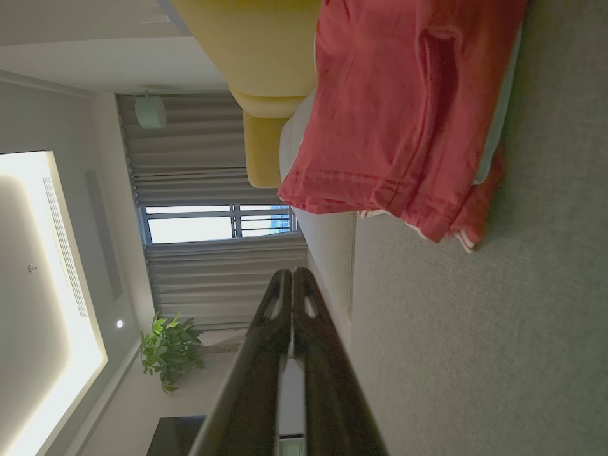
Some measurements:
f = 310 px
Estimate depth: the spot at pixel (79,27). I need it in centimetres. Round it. 152 centimetres
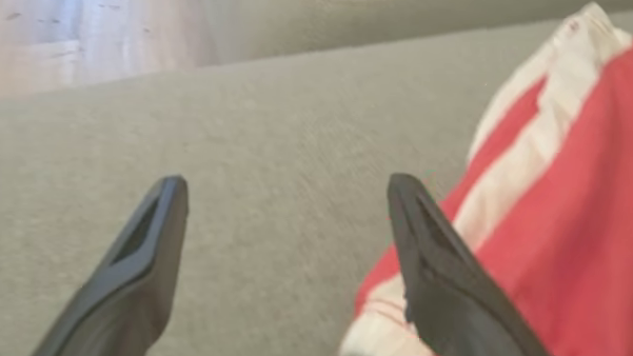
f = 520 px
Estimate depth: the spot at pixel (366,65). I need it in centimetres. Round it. 31 centimetres
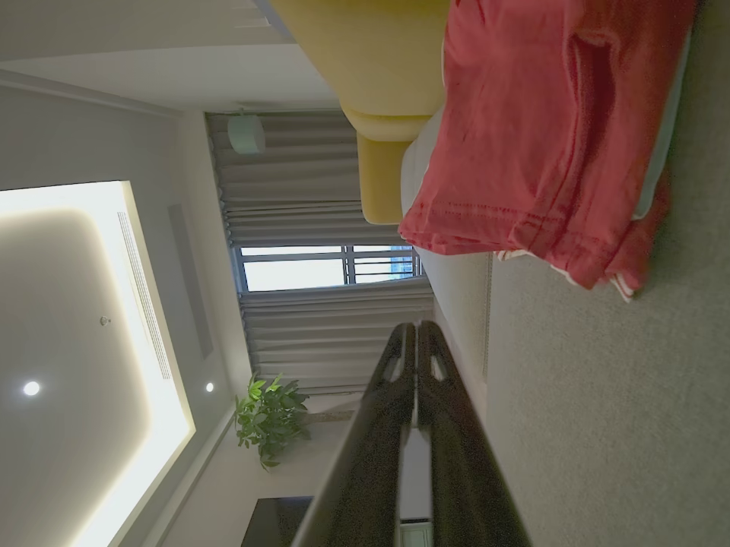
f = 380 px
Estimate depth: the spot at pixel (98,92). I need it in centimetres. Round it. 253 centimetres
